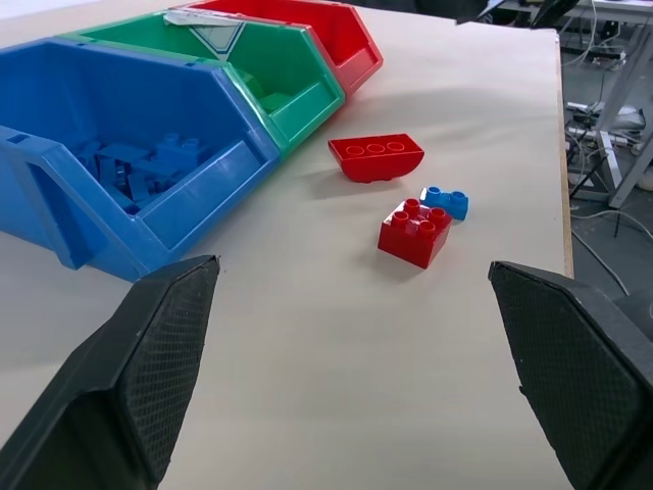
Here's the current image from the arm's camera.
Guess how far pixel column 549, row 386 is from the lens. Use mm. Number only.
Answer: 75
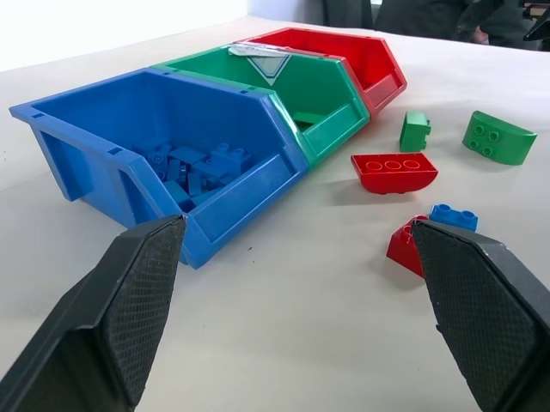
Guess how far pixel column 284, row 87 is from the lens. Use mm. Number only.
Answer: 381
